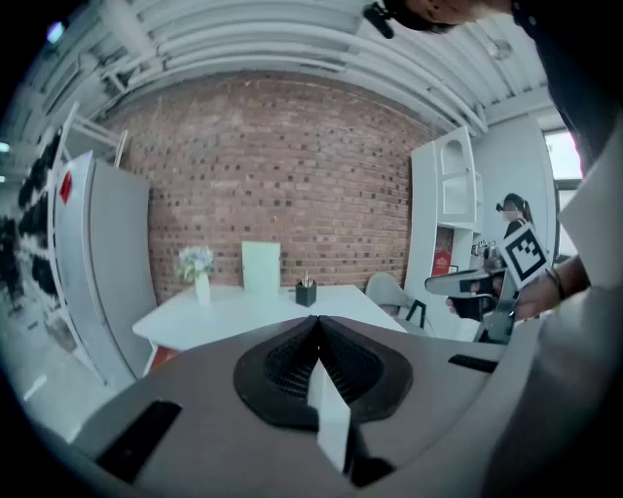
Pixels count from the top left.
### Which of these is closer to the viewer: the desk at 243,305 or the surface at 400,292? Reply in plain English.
The desk at 243,305, I think.

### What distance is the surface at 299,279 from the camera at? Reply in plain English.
Around 107 centimeters.

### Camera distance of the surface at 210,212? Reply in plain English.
Close to 88 centimeters.

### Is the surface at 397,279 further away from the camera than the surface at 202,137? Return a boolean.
true

